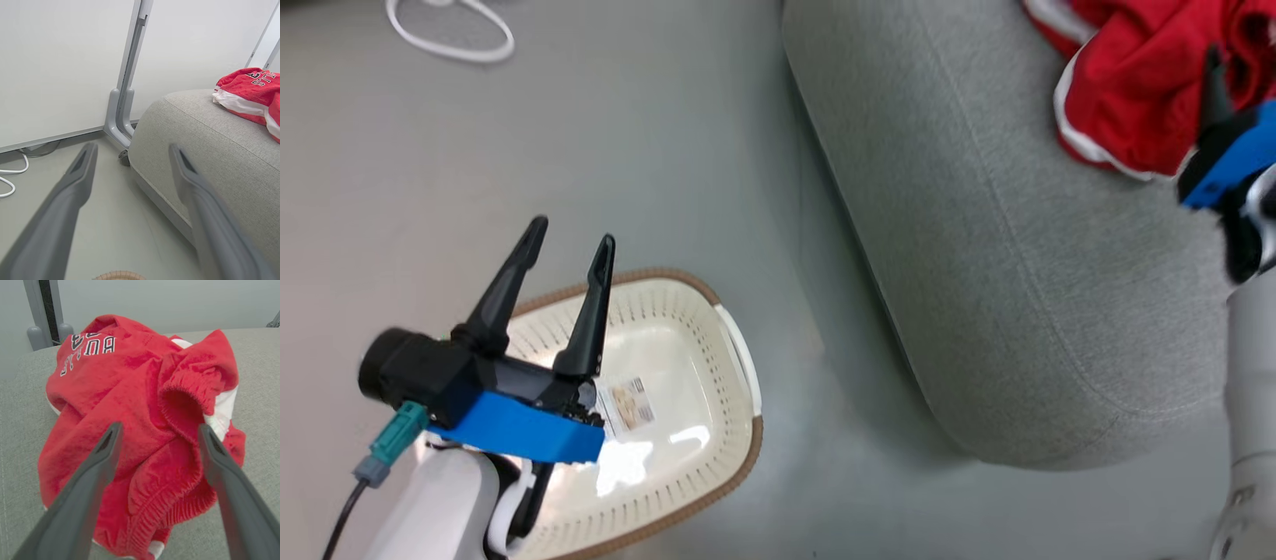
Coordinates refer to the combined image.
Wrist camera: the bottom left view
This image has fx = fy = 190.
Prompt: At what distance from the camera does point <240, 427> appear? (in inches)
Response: About 9.2 inches

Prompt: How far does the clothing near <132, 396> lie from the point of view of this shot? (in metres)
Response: About 0.120 metres

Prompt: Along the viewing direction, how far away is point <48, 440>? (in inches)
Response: About 5.6 inches

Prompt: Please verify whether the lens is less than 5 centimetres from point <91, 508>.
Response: No

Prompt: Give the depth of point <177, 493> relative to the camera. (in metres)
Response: About 0.116 metres

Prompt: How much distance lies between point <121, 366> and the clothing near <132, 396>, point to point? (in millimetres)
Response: About 29 millimetres

